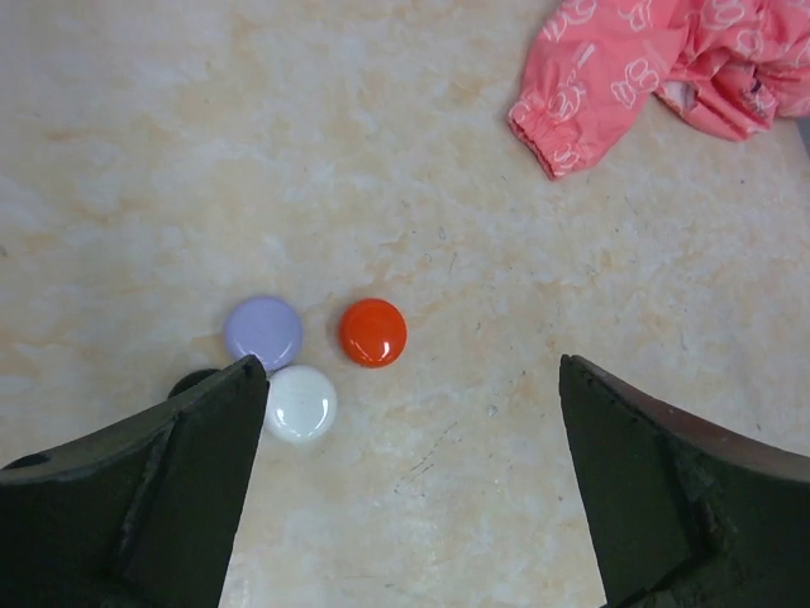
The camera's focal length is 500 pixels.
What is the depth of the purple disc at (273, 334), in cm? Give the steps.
True span ≈ 4.8 cm
Endpoints: (228, 318), (301, 344)
Span in the image = √((301 - 228)² + (344 - 318)²) = 77 px
Distance = focal length · true span / span in the image = 500 · 4.8 / 77 = 31.2 cm
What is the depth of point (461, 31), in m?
0.471
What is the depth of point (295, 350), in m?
0.319
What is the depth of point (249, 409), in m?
0.132
